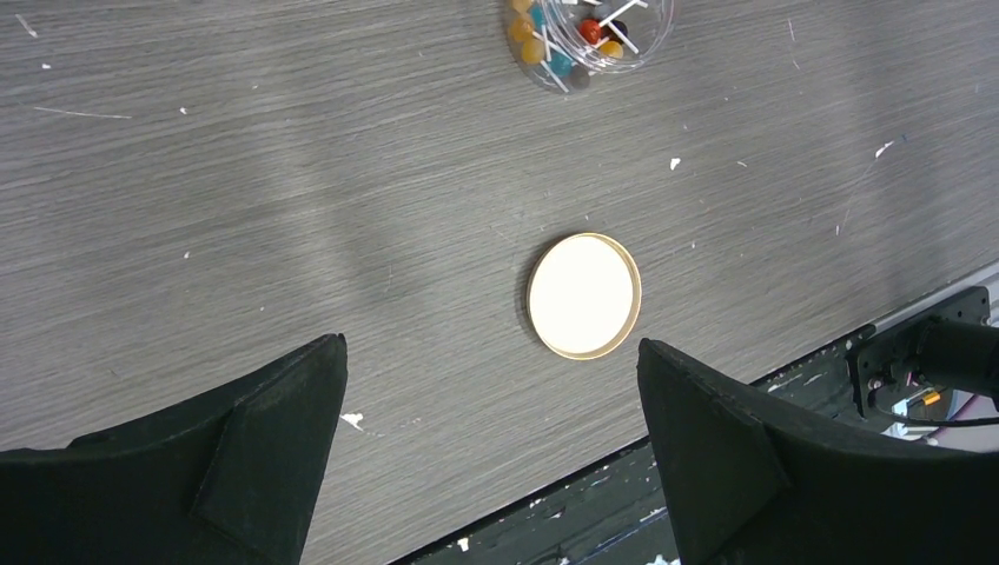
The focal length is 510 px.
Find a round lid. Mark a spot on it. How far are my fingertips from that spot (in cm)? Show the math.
Where the fingertips would meet: pixel (490, 346), depth ≈ 14.9 cm
Round lid: pixel (584, 288), depth ≈ 34.8 cm
Ahead = object depth - fingertip depth = 34.8 - 14.9 = 19.9 cm
Right of the fingertips ≈ 6.1 cm
Down from the fingertips ≈ -1.6 cm
Distance = √(ahead² + right² + down²) = √(19.9² + 6.1² + (-1.6)²) = 20.9 cm
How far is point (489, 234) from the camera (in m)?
0.322
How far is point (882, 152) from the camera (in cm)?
45.0
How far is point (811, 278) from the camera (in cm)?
43.2
